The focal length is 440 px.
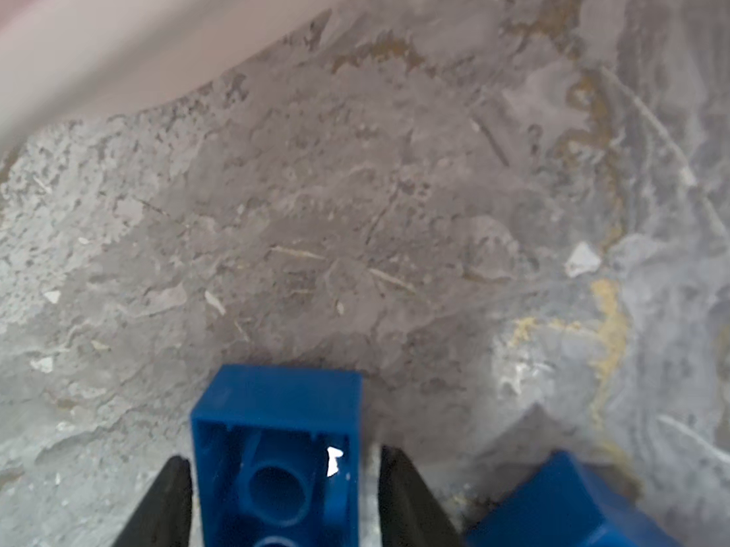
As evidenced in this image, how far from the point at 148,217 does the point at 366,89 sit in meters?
0.056

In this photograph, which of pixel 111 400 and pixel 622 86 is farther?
pixel 111 400

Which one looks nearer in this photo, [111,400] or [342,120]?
[342,120]

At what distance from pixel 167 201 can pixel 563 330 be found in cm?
8.8

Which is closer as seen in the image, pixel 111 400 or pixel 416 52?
pixel 416 52

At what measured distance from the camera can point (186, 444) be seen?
0.368ft

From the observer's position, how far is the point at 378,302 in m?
0.100

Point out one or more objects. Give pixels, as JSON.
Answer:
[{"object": "upside-down blue brick", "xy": [277, 497]}]

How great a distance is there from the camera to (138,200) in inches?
3.72

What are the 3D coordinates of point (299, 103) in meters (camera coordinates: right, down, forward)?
(-0.014, -0.033, 0.088)

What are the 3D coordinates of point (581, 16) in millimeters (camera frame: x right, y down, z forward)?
(37, -43, 84)

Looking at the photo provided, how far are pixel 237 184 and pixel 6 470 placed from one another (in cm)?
11.0

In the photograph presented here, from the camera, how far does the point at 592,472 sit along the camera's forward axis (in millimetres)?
107

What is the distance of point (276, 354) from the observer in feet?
0.342

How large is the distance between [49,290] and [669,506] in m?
0.146

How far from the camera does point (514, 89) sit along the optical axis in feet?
0.286

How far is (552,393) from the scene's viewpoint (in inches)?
4.08

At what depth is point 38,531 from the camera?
0.124 meters
